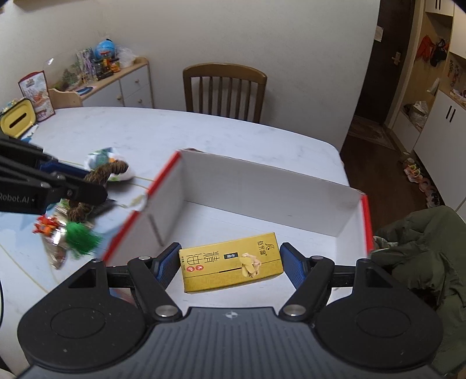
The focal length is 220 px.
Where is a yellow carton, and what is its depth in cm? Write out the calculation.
Pixel: (231, 267)
Opposite edges: (226, 241), (234, 285)
Span in the image = sqrt((234 - 226)**2 + (285 - 241)**2) = 45 px
True span ~ 2.8 cm
Depth = focal length * true span / span in the image = 220 * 2.8 / 45 = 13.7 cm
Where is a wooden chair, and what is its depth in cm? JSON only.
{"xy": [225, 71], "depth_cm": 99.8}
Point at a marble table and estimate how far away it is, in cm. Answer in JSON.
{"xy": [131, 131], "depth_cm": 54.8}
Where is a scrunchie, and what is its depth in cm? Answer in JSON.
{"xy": [96, 181], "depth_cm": 15.9}
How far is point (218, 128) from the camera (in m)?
0.561
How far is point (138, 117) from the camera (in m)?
0.608
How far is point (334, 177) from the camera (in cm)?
44.9
